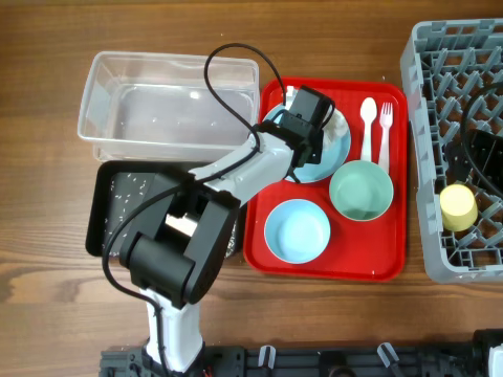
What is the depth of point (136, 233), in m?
0.492
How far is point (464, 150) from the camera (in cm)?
59.9
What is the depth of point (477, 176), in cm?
59.1
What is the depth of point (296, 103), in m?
0.724
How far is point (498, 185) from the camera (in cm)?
59.6
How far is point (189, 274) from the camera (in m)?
0.483
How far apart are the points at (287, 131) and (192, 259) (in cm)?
26.5
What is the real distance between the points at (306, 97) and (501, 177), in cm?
30.2
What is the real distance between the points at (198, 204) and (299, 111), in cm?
26.7
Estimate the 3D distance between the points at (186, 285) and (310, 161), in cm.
41.5
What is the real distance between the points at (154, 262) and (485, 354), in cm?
48.4
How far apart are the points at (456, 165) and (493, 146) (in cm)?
5.1
